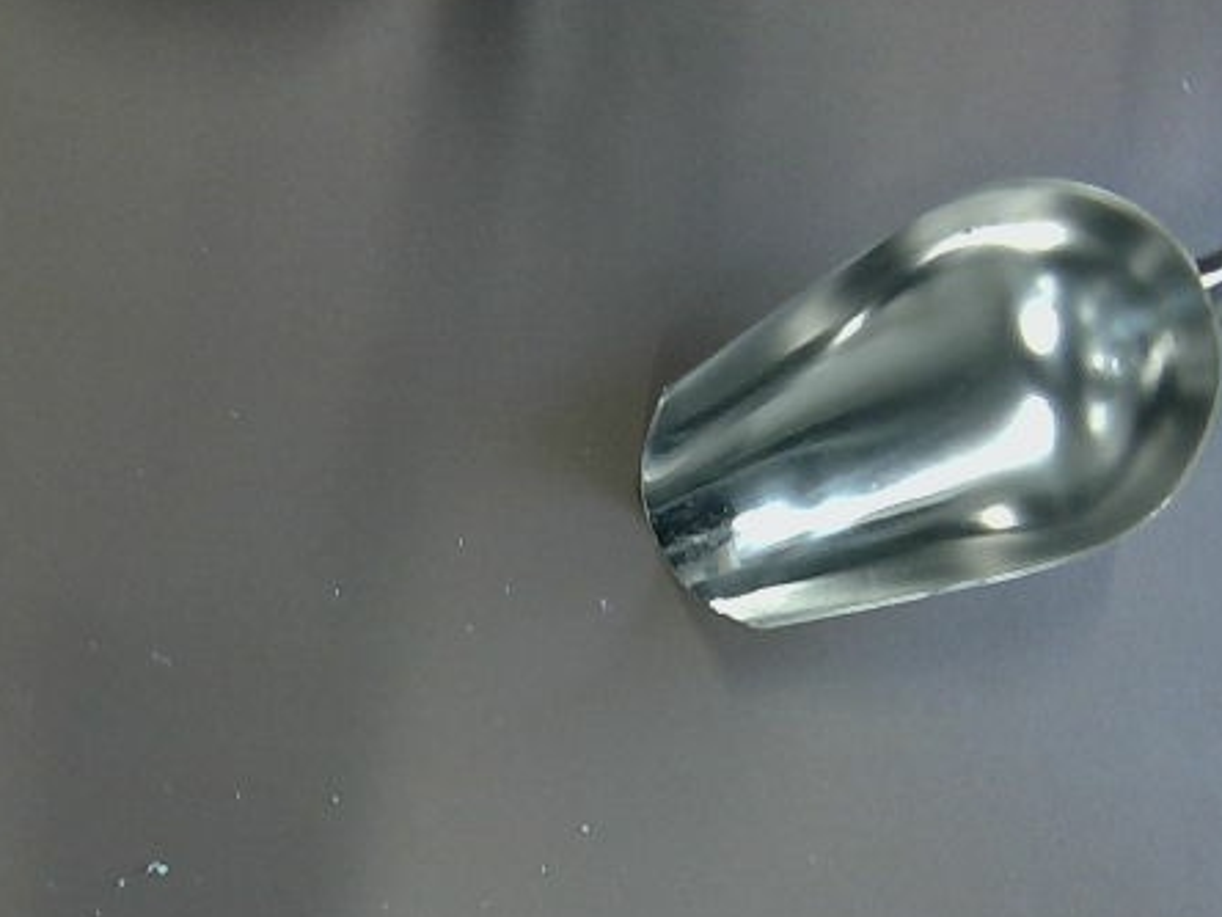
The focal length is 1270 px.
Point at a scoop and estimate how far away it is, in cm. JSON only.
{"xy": [986, 397], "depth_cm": 33.6}
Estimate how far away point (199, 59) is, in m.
0.356
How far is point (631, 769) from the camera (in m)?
0.358
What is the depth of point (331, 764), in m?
0.355
